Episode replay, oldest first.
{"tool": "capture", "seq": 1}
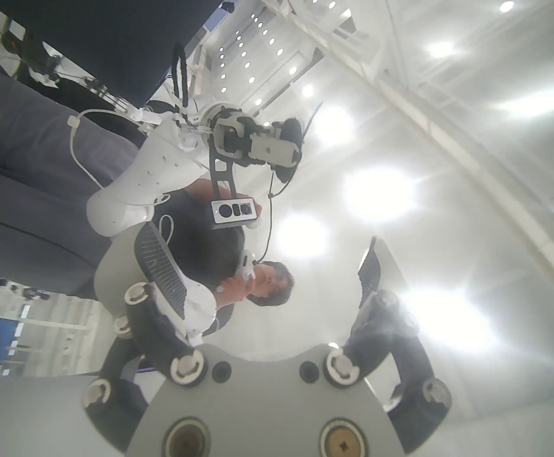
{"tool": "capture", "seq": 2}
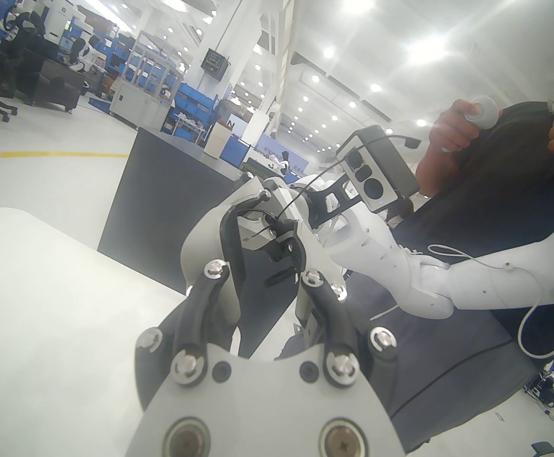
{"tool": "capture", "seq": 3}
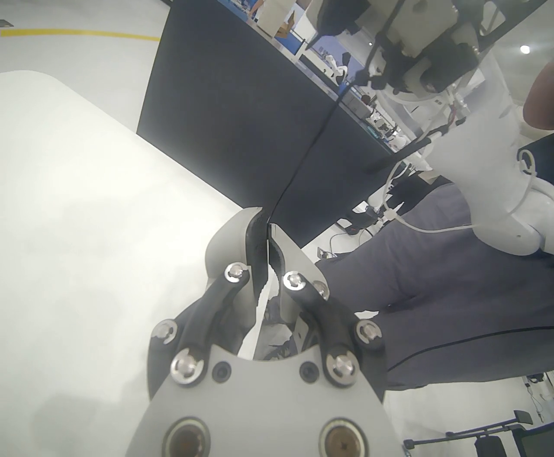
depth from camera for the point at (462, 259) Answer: 0.421 meters
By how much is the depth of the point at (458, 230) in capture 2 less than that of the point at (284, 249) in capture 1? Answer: 2.692 meters
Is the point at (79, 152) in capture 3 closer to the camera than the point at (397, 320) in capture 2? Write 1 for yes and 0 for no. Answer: 1
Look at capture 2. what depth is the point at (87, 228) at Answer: 1.498 meters
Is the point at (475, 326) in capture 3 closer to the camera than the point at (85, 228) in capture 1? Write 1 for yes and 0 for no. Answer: 1
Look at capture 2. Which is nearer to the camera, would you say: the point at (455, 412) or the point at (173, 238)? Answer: the point at (455, 412)
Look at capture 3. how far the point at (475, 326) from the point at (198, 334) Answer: 0.579 meters
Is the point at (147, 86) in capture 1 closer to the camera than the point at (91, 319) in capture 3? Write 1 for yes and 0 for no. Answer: 0
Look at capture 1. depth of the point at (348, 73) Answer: 4.930 meters
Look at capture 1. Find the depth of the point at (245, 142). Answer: 0.270 meters
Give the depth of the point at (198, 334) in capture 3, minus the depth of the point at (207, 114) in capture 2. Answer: -5.021 meters
